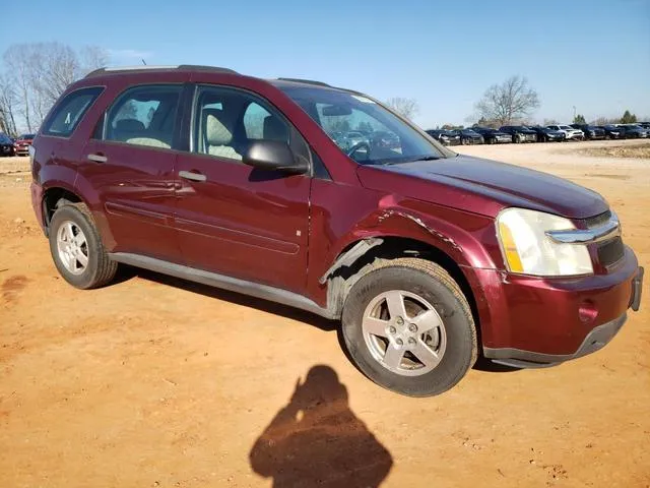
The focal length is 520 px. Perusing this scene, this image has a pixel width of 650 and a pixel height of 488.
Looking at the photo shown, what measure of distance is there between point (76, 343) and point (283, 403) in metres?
1.67

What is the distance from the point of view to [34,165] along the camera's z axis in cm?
471

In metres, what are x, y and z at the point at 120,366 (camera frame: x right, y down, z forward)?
(-1.29, 0.77, 3.32)

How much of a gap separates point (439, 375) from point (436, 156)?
1.71 metres

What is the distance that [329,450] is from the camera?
2.50 m

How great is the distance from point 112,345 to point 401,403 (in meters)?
2.03

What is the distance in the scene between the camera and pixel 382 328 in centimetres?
302

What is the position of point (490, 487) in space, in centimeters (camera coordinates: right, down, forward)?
(71, 104, 225)

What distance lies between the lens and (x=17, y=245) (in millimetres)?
6457

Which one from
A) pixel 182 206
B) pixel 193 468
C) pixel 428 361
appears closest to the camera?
pixel 193 468

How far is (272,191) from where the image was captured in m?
3.28

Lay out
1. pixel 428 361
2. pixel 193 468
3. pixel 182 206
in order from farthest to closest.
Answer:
pixel 182 206 > pixel 428 361 > pixel 193 468

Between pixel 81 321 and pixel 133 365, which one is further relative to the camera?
pixel 81 321

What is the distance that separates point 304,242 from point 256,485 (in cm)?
142

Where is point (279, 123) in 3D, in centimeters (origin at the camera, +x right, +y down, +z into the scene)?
(-30, -79, 343)

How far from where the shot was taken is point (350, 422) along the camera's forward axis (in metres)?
2.73

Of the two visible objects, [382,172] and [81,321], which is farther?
[81,321]

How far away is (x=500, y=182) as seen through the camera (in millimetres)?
3078

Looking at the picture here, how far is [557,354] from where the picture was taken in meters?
2.66

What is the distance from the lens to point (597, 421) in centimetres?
272

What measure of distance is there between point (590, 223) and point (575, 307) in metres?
0.52

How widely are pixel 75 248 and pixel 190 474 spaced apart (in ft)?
9.56

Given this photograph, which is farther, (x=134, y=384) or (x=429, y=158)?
(x=429, y=158)
